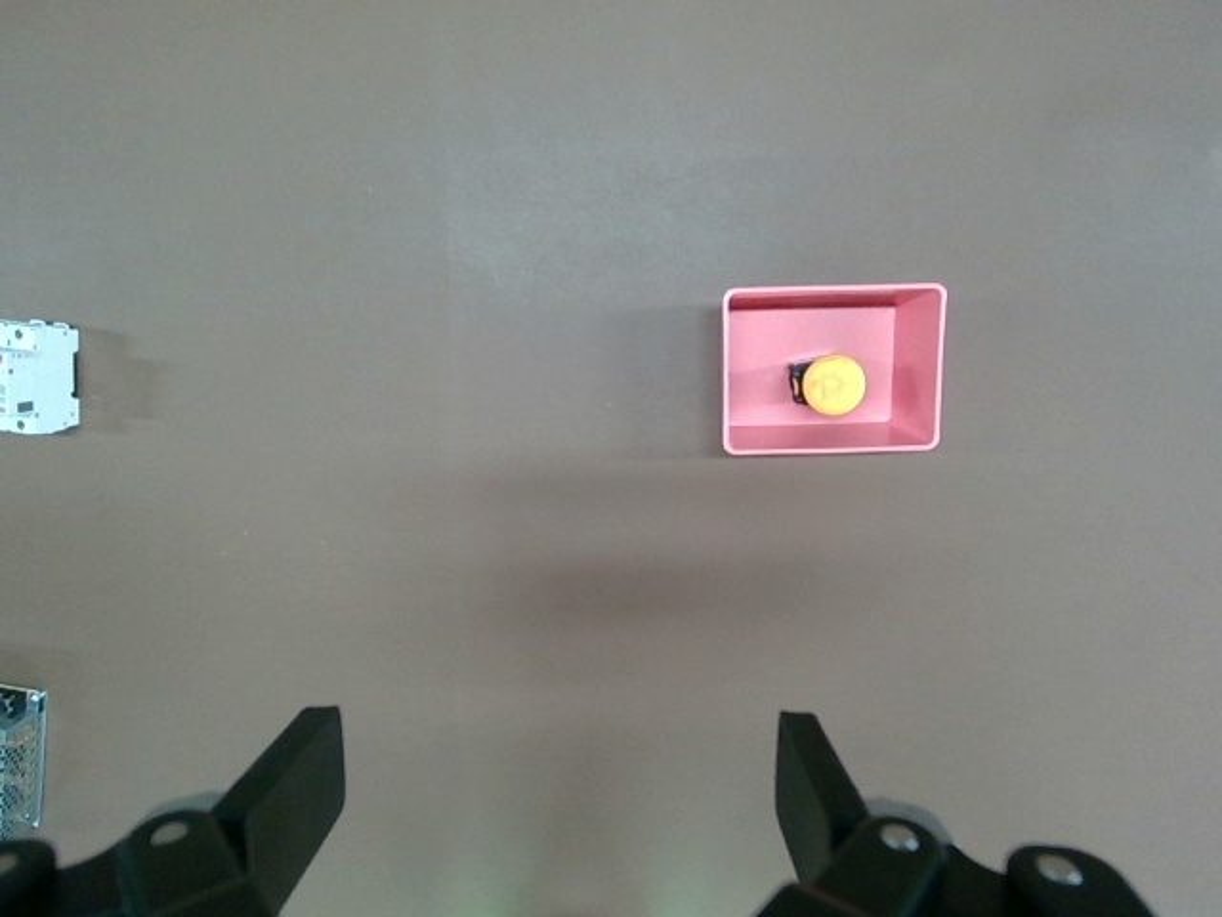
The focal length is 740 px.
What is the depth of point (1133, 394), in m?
0.549
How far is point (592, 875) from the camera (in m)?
0.631
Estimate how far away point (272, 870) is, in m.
0.119
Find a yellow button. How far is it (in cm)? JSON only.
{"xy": [833, 381], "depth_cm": 46.9}
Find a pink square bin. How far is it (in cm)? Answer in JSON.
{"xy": [888, 325], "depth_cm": 54.1}
